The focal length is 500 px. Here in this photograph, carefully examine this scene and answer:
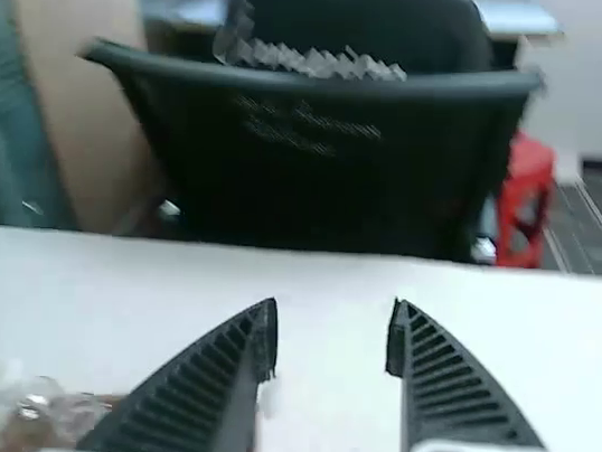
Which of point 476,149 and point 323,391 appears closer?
point 323,391

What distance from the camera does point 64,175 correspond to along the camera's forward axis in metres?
1.27

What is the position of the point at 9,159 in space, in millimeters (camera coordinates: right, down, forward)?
(-644, -147, 1145)

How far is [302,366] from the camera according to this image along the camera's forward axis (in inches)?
16.94

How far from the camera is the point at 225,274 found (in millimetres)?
543

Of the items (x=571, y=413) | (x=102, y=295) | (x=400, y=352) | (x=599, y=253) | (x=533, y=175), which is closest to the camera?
(x=400, y=352)

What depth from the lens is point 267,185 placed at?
2.229 feet

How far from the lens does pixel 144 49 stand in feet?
5.09

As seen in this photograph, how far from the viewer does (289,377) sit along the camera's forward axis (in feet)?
1.38

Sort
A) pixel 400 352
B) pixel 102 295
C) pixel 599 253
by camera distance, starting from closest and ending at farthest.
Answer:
pixel 400 352
pixel 102 295
pixel 599 253

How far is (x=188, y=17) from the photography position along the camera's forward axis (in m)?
1.80

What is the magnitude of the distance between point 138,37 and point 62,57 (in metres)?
0.35

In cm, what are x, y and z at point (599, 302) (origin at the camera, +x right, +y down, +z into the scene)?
(29.7, 7.6, 49.4)

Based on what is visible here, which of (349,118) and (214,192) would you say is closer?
(349,118)

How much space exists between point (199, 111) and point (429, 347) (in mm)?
534

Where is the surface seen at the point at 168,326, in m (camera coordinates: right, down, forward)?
(-0.125, 0.095, 0.480)

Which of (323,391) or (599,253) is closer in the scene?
(323,391)

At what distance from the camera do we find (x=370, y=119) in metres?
0.54

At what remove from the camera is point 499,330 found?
18.22 inches

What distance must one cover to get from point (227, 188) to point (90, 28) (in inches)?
32.84

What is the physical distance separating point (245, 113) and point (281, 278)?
0.634 feet

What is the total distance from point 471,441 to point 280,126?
1.724 ft

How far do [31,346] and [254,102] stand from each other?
324 mm
